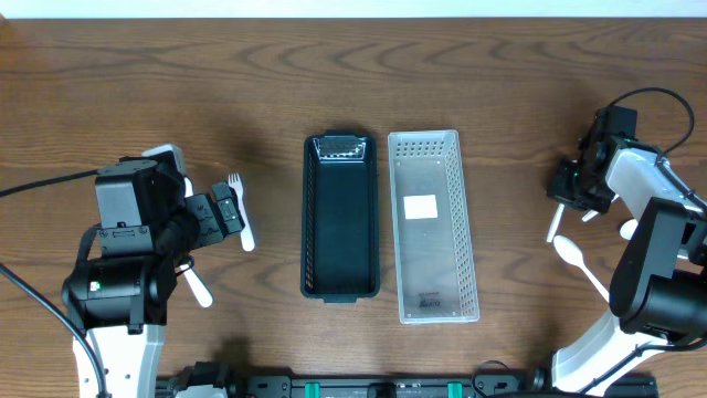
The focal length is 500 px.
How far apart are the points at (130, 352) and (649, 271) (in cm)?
47.8
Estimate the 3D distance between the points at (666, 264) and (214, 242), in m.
0.488
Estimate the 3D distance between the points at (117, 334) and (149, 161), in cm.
17.9
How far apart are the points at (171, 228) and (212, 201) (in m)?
0.068
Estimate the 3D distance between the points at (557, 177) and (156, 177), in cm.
64.9
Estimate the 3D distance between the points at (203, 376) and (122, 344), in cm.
29.3
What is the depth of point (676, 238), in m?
0.481
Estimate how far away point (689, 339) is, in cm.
49.9
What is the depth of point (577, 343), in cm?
64.8
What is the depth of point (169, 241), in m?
0.533
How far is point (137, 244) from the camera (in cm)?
48.6
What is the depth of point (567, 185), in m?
0.850
